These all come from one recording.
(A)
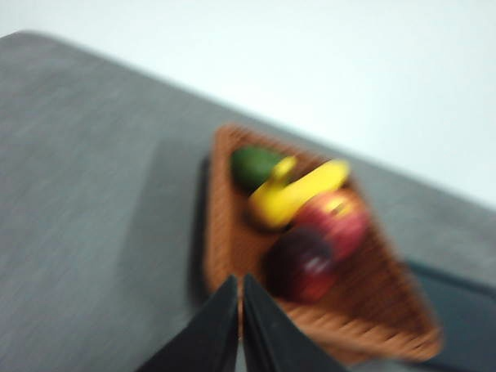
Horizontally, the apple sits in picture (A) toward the right.
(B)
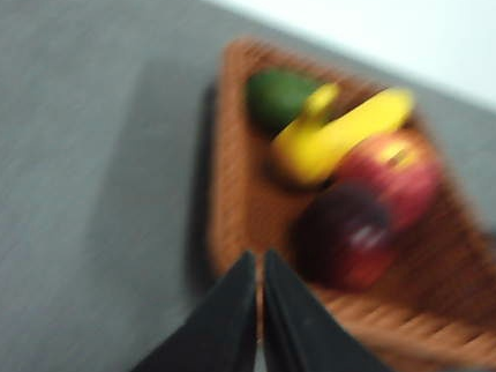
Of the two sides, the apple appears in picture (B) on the right.
